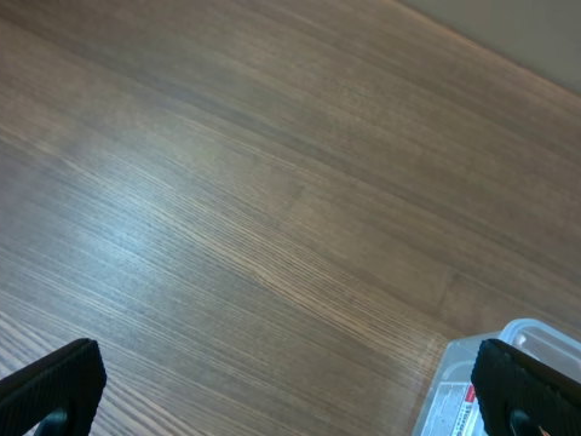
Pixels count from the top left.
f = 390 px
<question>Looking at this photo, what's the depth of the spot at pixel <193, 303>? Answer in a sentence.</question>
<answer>The distance between the lens and the spot at pixel <193, 303> is 12.9 inches.</answer>
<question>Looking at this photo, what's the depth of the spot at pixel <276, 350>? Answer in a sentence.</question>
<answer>The distance between the lens and the spot at pixel <276, 350> is 12.8 inches.</answer>
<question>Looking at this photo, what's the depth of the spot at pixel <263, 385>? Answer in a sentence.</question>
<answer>The distance between the lens and the spot at pixel <263, 385> is 12.4 inches.</answer>
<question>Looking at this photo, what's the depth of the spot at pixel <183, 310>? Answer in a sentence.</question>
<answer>The distance between the lens and the spot at pixel <183, 310> is 12.8 inches.</answer>
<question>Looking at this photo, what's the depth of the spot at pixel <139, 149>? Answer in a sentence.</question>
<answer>The distance between the lens and the spot at pixel <139, 149> is 14.5 inches.</answer>
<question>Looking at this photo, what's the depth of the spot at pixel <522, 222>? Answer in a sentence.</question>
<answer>The distance between the lens and the spot at pixel <522, 222> is 15.6 inches.</answer>
